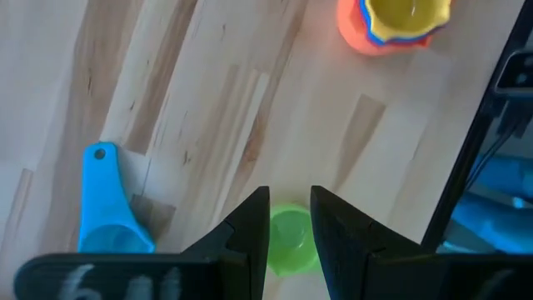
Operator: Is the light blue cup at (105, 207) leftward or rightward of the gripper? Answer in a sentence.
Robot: Aligning the TCP with the light blue cup at (105, 207) requires a shift to the left.
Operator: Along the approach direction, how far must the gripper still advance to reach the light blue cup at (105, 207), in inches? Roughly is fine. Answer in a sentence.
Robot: In the pointing direction, the distance still to close between the jaws and the light blue cup at (105, 207) is 4 in.
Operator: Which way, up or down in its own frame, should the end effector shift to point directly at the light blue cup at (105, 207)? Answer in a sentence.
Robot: In the gripper's frame, the vertical direction toward the light blue cup at (105, 207) is down.
